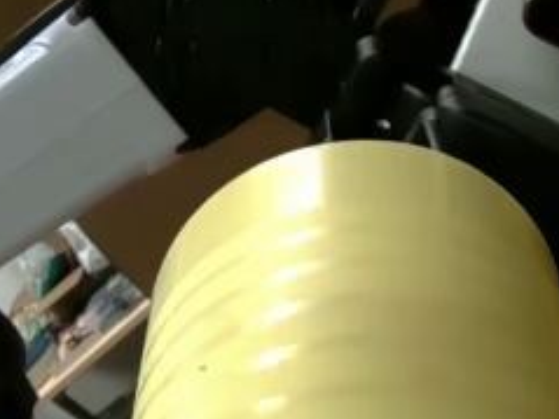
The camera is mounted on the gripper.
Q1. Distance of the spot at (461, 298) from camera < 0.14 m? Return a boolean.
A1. true

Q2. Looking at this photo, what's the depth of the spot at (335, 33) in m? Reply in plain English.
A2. The spot at (335, 33) lies at roughly 0.226 m from the camera.

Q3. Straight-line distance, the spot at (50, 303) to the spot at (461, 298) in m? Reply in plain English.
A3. The spot at (50, 303) and the spot at (461, 298) are 2.076 m apart.

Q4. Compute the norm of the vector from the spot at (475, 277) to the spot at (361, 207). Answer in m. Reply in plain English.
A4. Straight-line distance, the spot at (475, 277) to the spot at (361, 207): 0.018 m.

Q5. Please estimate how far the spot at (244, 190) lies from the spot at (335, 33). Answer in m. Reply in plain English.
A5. The estimated distance from the spot at (335, 33) to the spot at (244, 190) is 0.126 m.

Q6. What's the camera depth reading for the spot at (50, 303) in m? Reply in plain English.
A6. From the lens, the spot at (50, 303) is about 2.059 m away.

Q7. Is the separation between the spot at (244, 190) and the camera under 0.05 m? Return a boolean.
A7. false

